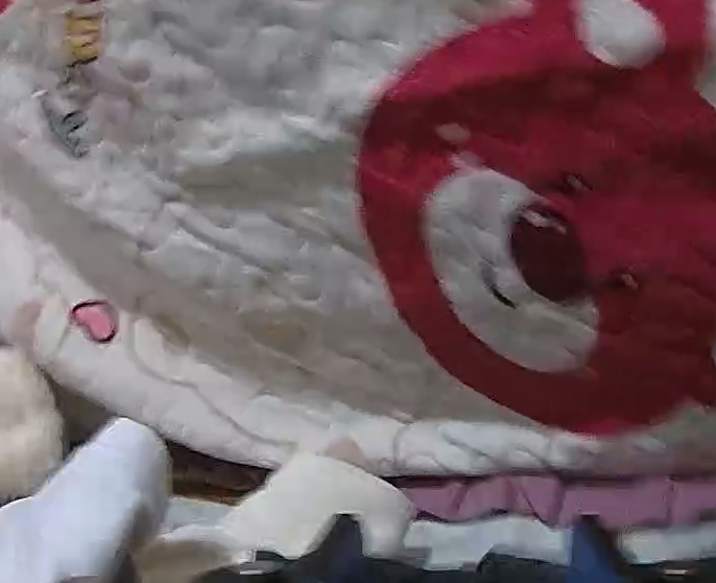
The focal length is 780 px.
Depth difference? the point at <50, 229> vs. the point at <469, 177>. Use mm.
170 mm farther.
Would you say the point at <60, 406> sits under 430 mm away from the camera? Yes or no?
No.
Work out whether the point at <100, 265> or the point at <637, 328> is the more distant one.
The point at <100, 265> lies farther out.
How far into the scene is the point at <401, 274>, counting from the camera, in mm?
I'd estimate 423 mm.
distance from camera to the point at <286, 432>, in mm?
514 mm from the camera.
